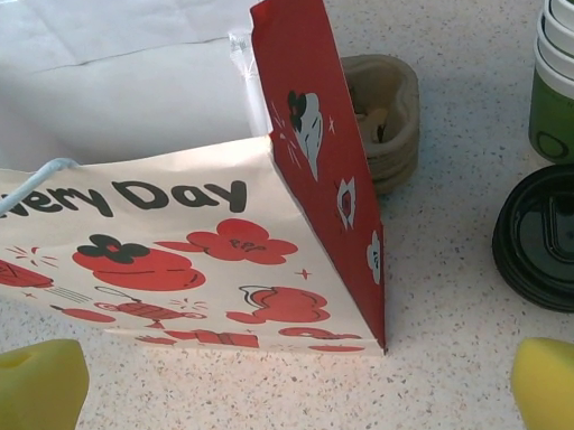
Which has the larger distance to the camera, the spot at (398, 366) or the spot at (210, 298)? Tell me briefly. The spot at (398, 366) is the farther one.
Could you check which is nearer to the camera, the spot at (280, 83) or the spot at (65, 8)? Tell me briefly. The spot at (280, 83) is nearer.
Please verify whether the lens is less than 10cm from the spot at (123, 271). True or false? false
How far away from the viewer does the spot at (141, 213) sit? Tell me briefly. It's about 14.7cm away.
Can you estimate how far the spot at (65, 8) is from the spot at (123, 271)? Tell me briefly. Just about 13.0cm.
